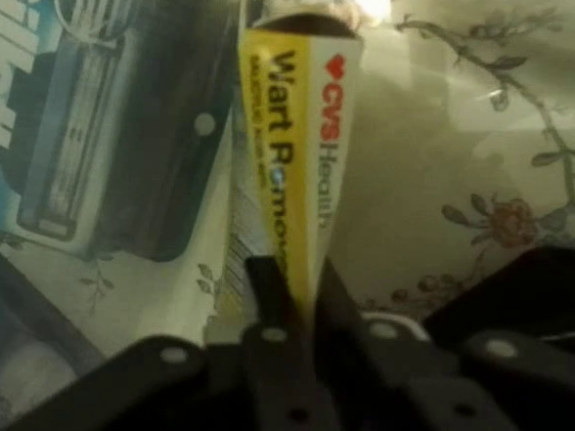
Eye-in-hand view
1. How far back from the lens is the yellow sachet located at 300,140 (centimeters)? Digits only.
14.7
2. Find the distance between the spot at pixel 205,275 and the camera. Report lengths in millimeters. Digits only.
252
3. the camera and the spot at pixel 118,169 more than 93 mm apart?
Yes
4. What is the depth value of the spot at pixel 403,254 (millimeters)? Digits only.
240
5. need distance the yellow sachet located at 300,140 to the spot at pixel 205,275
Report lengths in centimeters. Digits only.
11.5
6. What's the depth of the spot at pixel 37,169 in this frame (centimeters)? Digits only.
20.8
